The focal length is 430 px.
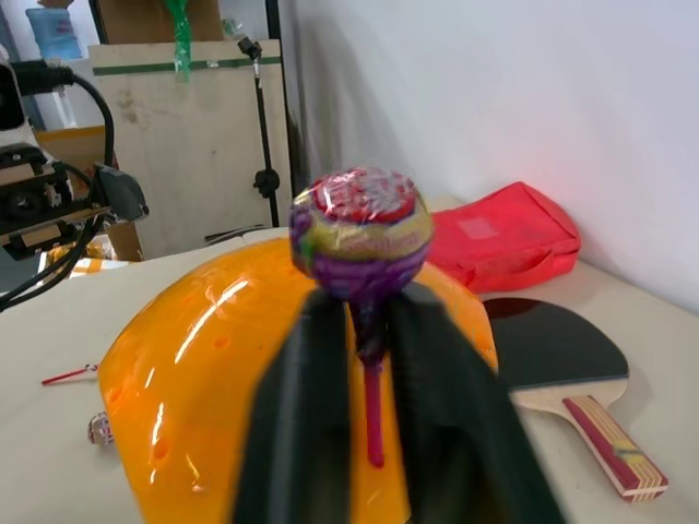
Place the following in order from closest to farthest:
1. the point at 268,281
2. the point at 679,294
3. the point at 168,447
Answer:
the point at 168,447
the point at 268,281
the point at 679,294

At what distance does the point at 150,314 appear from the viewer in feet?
0.507

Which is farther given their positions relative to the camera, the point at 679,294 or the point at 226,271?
the point at 679,294

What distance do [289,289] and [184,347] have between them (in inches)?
1.47

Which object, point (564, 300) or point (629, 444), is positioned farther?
point (564, 300)

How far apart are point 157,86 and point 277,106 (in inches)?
11.45

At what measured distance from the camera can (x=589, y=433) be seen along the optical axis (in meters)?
0.311

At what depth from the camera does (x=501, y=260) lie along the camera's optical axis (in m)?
0.523

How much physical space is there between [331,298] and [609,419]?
32.9 centimetres

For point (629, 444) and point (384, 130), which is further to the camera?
point (384, 130)

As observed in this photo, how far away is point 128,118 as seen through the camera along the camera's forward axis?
3.298ft

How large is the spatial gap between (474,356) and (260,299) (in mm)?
86

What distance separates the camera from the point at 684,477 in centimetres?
29.7

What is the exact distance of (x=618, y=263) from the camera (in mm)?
546

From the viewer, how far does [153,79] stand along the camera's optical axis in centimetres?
98.4

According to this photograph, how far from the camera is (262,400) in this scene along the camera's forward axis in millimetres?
69

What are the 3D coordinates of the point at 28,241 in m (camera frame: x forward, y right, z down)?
(0.232, -0.169, -0.011)

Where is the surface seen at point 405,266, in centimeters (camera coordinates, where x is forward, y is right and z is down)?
(8.3, 1.3, 0.1)

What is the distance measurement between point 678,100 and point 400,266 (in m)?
0.520

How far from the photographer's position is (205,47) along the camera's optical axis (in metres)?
0.992

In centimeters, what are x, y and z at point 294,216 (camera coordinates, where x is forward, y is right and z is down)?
(8.9, -0.9, -0.9)

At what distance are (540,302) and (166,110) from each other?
0.934m

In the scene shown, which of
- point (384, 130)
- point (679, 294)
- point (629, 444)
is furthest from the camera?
point (384, 130)
